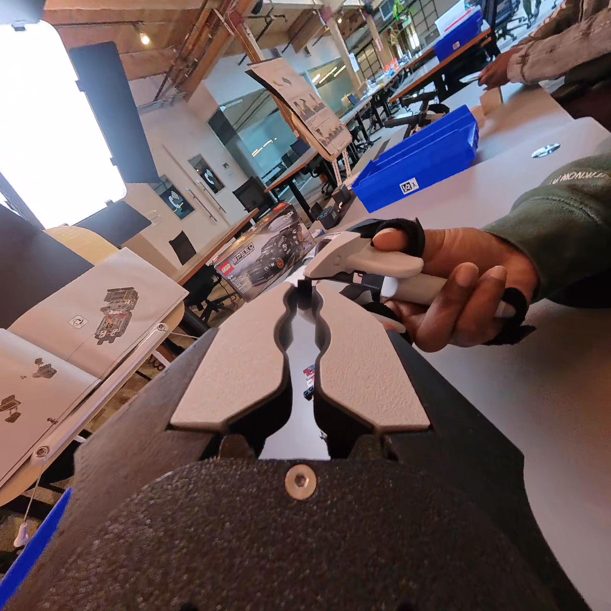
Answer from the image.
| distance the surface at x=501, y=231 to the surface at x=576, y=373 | 12.1 cm. |
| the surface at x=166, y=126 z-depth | 493.4 cm. |
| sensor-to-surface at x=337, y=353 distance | 8.4 cm. |
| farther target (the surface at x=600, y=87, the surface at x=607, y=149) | The surface at x=600, y=87. |
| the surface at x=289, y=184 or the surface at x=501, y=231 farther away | The surface at x=289, y=184. |
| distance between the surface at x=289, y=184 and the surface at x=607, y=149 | 340.1 cm. |
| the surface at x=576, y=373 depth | 19.4 cm. |
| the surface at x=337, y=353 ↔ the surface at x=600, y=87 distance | 97.9 cm. |
